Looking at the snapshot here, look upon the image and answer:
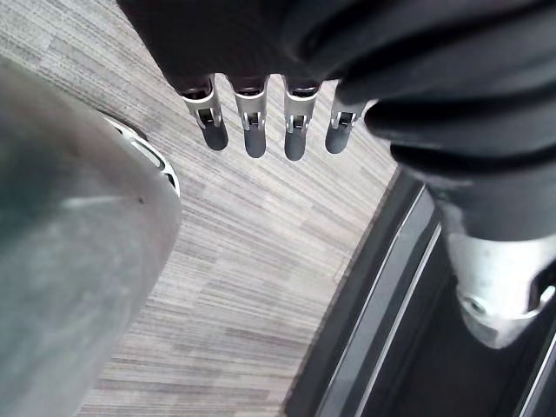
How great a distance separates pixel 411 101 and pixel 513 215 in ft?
0.142

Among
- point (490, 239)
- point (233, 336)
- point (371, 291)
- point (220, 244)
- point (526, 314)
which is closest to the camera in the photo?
point (490, 239)

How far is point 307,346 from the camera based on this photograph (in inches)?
35.26

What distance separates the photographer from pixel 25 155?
112 millimetres

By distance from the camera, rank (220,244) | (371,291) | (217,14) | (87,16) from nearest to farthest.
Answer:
(217,14)
(87,16)
(220,244)
(371,291)

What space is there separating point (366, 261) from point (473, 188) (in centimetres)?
86.3

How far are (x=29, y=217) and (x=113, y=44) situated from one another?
20.95 inches

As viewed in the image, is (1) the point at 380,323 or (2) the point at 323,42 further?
(1) the point at 380,323

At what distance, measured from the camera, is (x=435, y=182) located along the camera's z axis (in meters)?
0.077

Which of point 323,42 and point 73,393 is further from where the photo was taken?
point 73,393

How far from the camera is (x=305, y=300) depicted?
856 millimetres

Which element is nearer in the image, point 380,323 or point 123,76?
point 123,76

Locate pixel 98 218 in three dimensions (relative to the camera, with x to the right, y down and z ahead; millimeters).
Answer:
(-97, 1, 137)

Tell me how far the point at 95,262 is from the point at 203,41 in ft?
0.385

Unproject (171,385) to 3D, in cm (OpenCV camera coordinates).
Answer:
(-29.2, 42.8, 67.5)

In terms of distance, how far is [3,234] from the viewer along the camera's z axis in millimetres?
98

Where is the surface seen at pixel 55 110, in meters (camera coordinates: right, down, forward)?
(-0.125, -0.057, 0.143)

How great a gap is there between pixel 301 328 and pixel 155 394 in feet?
1.437

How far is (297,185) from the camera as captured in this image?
0.754 metres

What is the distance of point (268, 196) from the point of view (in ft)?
2.344

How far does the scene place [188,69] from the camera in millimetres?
83

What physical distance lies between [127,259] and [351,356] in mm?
827

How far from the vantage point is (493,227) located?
79mm
